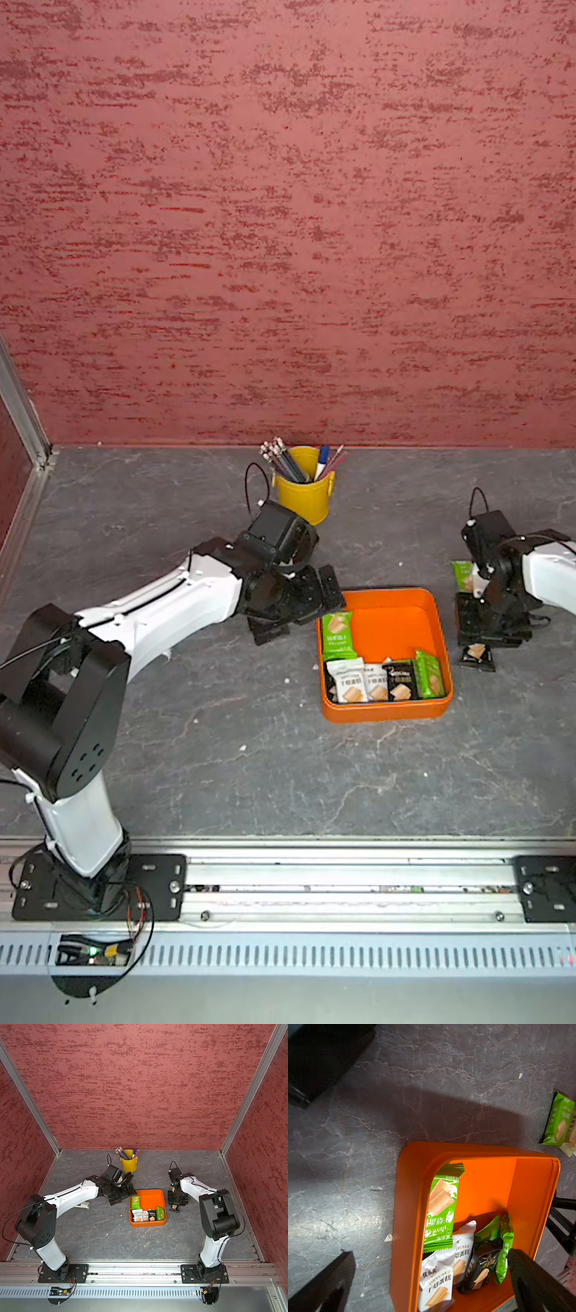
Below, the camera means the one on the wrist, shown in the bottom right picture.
Operator: please estimate depth for the white packet at (437, 1275)
A) 376 mm B) 171 mm C) 78 mm
Robot: B
Operator: please estimate depth for the surface at (315, 1283)
A) 35 mm B) 137 mm C) 69 mm D) 269 mm
Robot: C
Operator: please estimate depth for the surface at (441, 1218)
A) 155 mm B) 89 mm
Robot: A
Operator: please estimate depth for the surface at (512, 1205)
A) 541 mm B) 118 mm C) 253 mm
Robot: C
Operator: please estimate depth for the surface at (535, 1036)
A) 339 mm B) 962 mm C) 572 mm D) 202 mm
Robot: D
Operator: please estimate depth for the surface at (517, 1188)
A) 876 mm B) 244 mm C) 462 mm
Robot: B
Operator: is the camera less than 70 mm away from the surface at (361, 1114)
A) Yes B) No
Robot: B
